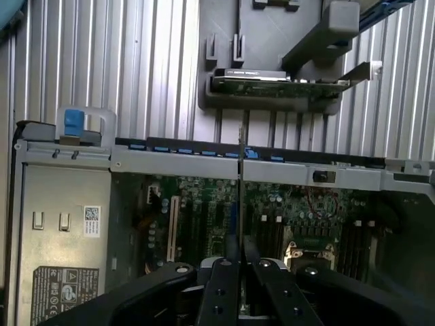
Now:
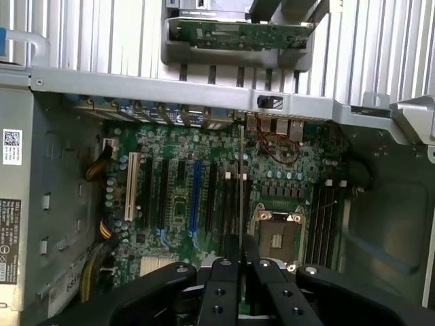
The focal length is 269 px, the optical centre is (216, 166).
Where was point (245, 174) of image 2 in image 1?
[280, 217]
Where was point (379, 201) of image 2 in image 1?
[409, 245]
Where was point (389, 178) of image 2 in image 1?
[419, 225]
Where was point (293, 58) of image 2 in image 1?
[324, 104]
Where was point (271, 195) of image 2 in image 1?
[303, 235]
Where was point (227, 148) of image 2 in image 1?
[262, 190]
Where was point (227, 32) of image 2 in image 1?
[266, 87]
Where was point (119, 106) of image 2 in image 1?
hidden
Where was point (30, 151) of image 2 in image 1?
[107, 224]
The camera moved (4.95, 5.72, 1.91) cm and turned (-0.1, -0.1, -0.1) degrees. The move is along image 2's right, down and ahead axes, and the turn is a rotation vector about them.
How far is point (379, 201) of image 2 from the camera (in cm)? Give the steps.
Match in image 1: (409, 245)
Lens distortion: small
Without the rotation = (409, 245) rotated by (0.1, 0.1, 0.1) degrees = (409, 245)
Parallax in y = 245 - 201 = 44 px
Pixels from centre = 245 - 166 = 79 px
Depth = (focal length × move down - pixels from centre × move ahead) / parallax = (269 × 5.72 - 79 × 1.91) / 44 = (1538.68 - 150.89) / 44 = 1387.79 / 44 = 31.5 cm
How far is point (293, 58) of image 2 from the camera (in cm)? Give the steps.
Match in image 1: (324, 104)
Lens distortion: small
Without the rotation = (324, 104) rotated by (0.1, 0.1, 0.1) degrees = (325, 104)
Parallax in y = 104 - 58 = 46 px
Pixels from centre = 104 - 166 = -62 px
Depth = (focal length × move down - pixels from centre × move ahead) / parallax = (269 × 5.72 - (-62) × 1.91) / 46 = (1538.68 - (-118.42)) / 46 = 1657.1 / 46 = 36.0 cm
